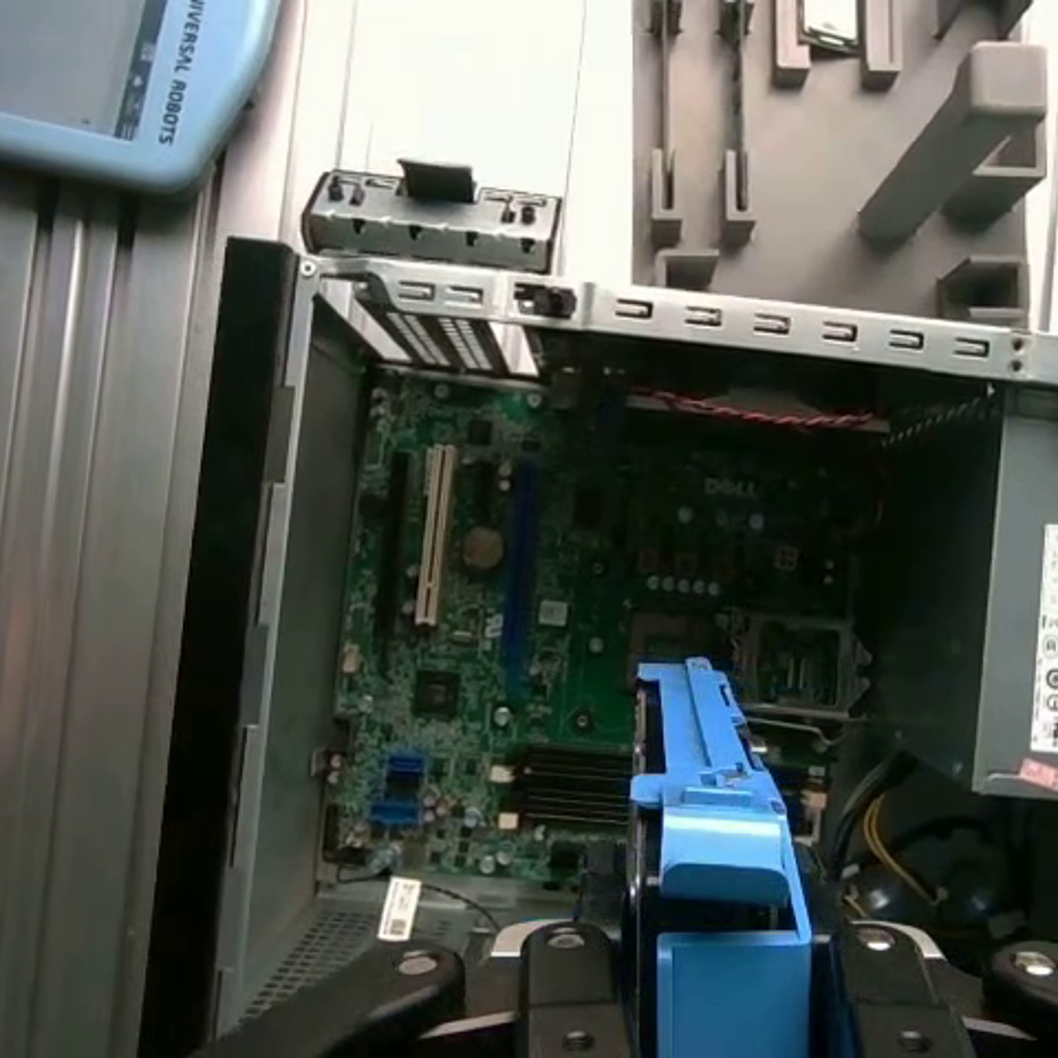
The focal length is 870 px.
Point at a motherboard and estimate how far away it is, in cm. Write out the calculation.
Position in the image: (545, 549)
Edges: (348, 614), (863, 667)
Apparent size = √((863 − 348)² + (667 − 614)²) = 518 px
Real size ≈ 24.7 cm
Distance from the camera = focal length × real size / apparent size = 870 × 24.7 / 518 = 41.5 cm
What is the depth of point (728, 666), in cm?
42.5
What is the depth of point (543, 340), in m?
0.345
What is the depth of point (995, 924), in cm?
43.1
